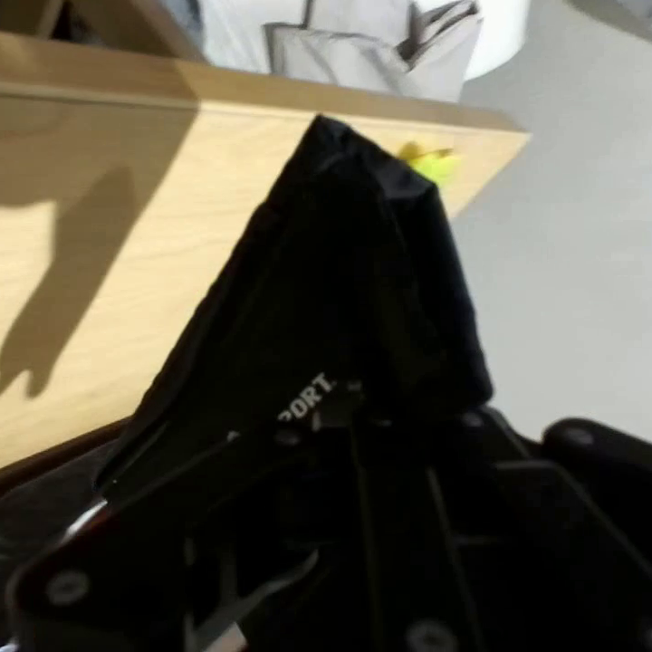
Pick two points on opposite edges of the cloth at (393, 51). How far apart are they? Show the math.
Physical size: about 30.8 cm
Endpoints: (271, 51), (473, 51)
Size in pixels = 473 - 271 = 202 px
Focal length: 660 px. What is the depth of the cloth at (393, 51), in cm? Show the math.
Distance from the camera = focal length * physical size / size in pixels = 660 * 30.8 / 202 = 100.6 cm
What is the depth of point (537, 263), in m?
1.477
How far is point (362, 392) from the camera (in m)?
0.145
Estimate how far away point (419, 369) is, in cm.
13.7
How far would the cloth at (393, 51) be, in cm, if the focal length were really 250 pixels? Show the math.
Distance from the camera = focal length * physical size / size in pixels = 250 * 30.8 / 202 = 38.1 cm
